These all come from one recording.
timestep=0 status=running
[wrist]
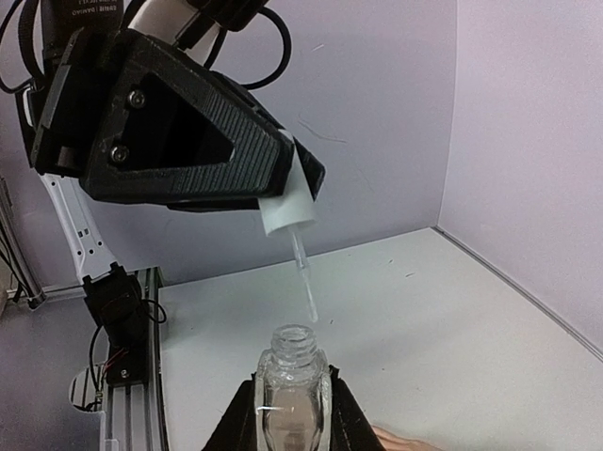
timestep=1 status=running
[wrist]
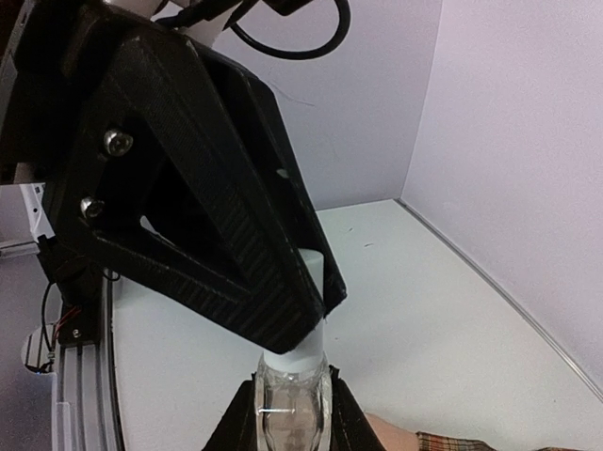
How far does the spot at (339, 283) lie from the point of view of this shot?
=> around 84 mm
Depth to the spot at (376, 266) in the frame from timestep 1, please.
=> around 632 mm
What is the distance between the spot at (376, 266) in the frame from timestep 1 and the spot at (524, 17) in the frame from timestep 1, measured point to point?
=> around 609 mm
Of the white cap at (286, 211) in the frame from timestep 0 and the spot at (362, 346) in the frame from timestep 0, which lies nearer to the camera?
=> the white cap at (286, 211) in the frame from timestep 0
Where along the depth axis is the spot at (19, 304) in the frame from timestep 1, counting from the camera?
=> around 422 mm
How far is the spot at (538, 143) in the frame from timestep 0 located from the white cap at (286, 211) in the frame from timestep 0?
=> around 690 mm
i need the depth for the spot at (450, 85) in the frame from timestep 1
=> around 677 mm
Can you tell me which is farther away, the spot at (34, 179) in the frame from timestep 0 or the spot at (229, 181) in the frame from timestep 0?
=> the spot at (34, 179) in the frame from timestep 0
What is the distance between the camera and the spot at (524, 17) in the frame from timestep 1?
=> around 442 mm
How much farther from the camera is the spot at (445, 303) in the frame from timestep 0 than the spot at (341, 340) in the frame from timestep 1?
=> 103 mm
